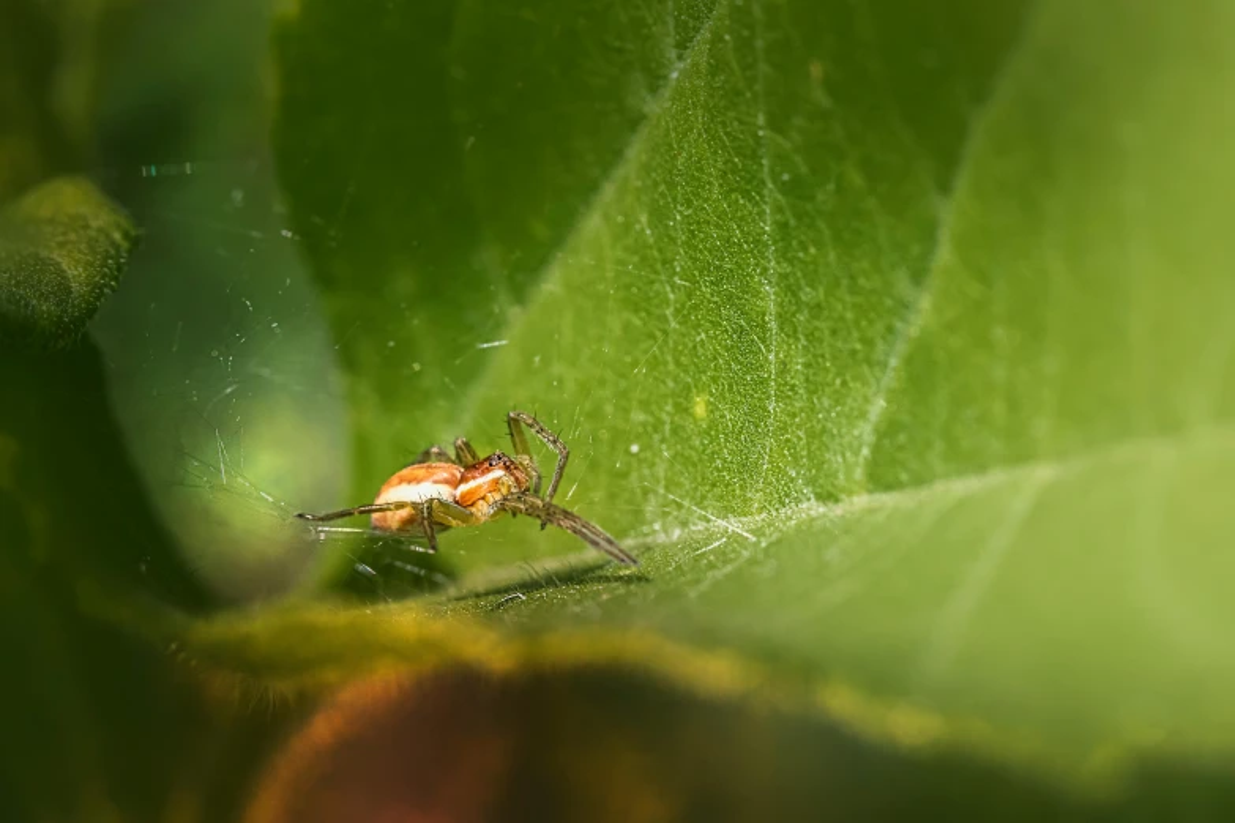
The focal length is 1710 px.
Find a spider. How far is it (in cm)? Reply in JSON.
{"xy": [477, 491], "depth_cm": 6.5}
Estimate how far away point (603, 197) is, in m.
0.054
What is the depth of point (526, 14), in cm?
5.2
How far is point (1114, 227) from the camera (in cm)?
5.1
